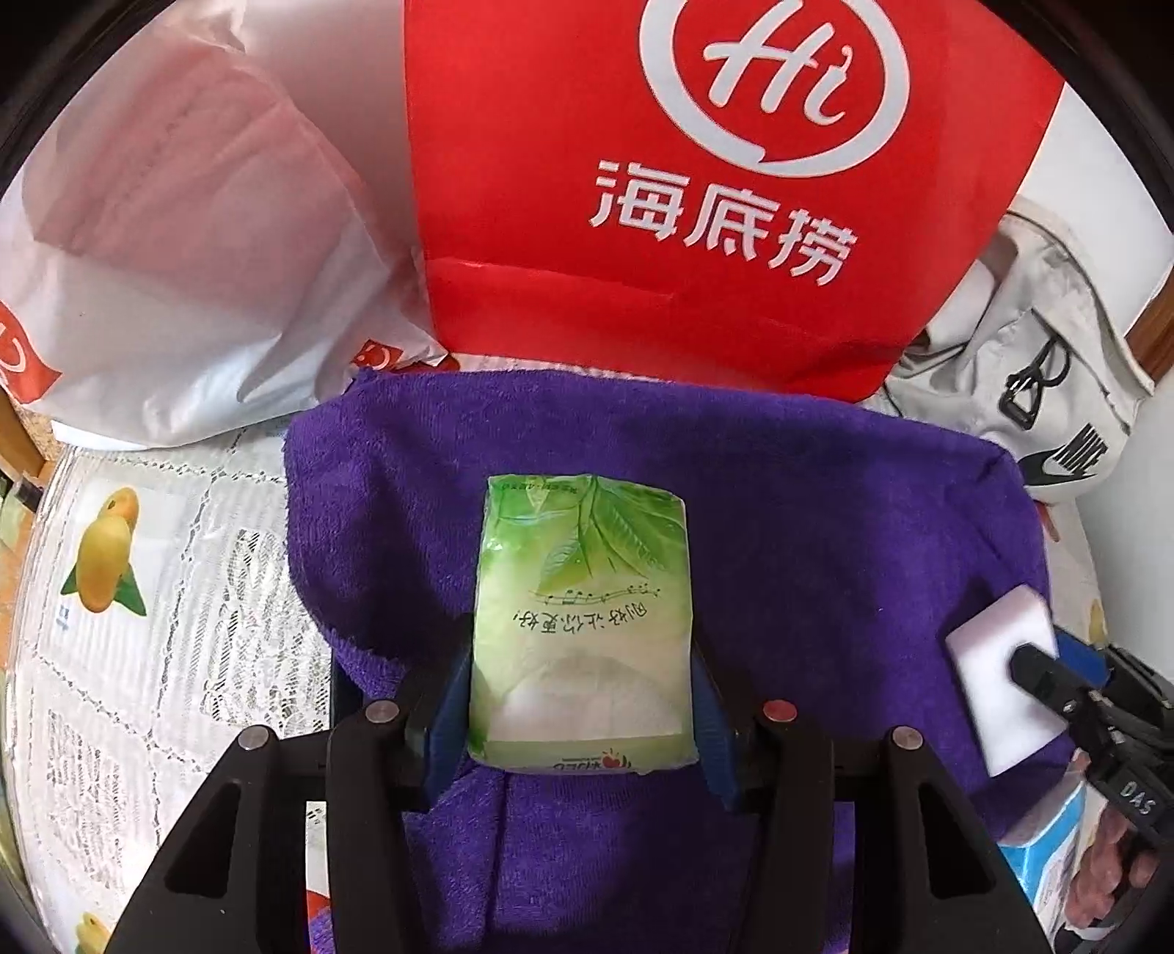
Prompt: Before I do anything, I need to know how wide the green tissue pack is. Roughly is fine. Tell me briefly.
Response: The width of the green tissue pack is 5 centimetres.

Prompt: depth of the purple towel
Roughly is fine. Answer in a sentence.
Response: In camera coordinates, the purple towel has a depth of 18 centimetres.

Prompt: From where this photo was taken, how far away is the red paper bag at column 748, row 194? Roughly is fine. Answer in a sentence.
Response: The z-distance from the camera to the red paper bag at column 748, row 194 is 11 centimetres.

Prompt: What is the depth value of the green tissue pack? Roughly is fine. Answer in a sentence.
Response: The camera is separated from the green tissue pack by 10 centimetres.

